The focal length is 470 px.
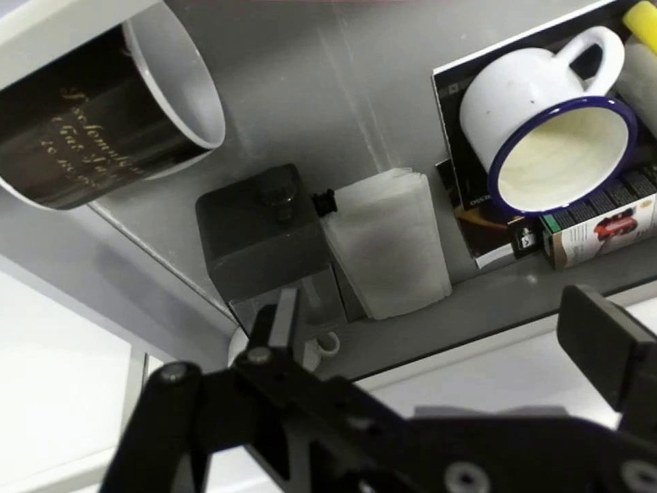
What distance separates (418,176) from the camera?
0.374m

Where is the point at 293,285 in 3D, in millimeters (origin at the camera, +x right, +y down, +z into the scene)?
(-27, 30, 361)

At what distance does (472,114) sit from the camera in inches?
12.70

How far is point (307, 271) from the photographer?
1.165 feet

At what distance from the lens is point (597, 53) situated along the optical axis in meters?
0.326

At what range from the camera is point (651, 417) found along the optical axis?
0.084 metres

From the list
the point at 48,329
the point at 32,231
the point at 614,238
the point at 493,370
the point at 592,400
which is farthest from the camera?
the point at 48,329

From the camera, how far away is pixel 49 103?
0.221m

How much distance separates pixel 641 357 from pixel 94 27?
0.188 meters

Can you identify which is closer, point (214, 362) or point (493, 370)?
point (493, 370)

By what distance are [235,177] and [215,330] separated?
197 millimetres

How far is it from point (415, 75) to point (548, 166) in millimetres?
120

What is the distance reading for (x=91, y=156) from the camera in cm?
23.6

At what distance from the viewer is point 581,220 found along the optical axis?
42.2 centimetres

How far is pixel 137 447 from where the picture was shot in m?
0.086

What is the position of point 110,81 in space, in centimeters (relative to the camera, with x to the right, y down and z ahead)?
(-9.9, -7.6, 21.6)

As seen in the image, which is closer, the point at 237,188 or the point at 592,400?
the point at 592,400

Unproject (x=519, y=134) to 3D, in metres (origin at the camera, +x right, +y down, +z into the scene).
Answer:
(0.111, -0.065, 0.270)

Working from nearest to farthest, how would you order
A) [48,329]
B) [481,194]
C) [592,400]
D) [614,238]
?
1. [592,400]
2. [481,194]
3. [614,238]
4. [48,329]

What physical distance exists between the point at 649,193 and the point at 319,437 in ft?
1.438

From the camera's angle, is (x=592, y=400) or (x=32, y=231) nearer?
(x=592, y=400)

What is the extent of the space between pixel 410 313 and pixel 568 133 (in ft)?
0.868

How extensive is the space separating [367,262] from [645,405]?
35.6 cm
